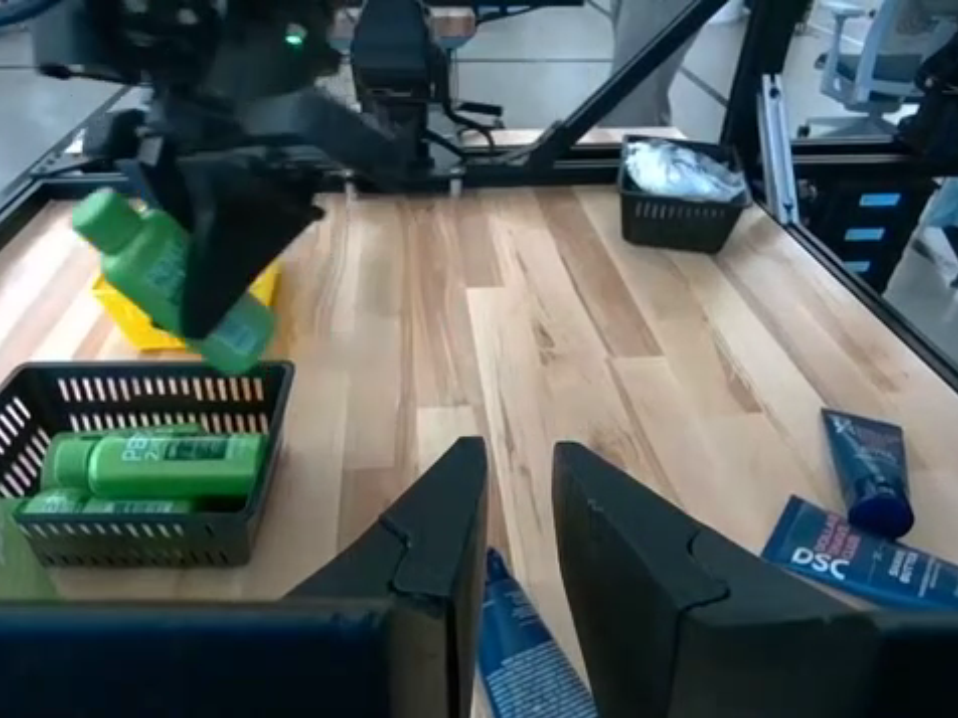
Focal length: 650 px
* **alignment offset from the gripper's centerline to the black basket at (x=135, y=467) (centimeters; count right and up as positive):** (-17, -10)
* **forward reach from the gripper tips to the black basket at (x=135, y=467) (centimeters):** 18
